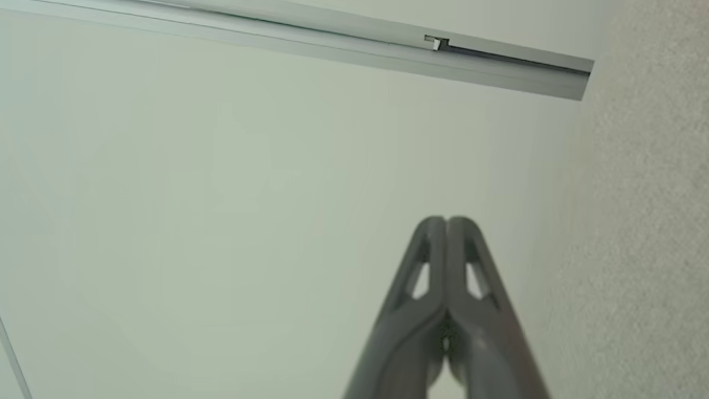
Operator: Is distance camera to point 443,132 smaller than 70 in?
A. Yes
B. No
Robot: A
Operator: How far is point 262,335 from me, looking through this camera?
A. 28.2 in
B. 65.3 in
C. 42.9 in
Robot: C
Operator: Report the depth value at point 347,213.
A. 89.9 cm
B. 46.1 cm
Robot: A
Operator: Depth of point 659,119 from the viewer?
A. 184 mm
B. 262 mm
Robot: B
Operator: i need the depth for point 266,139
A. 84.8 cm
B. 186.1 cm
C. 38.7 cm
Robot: A
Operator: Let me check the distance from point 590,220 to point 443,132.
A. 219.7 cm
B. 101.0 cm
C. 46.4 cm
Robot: C
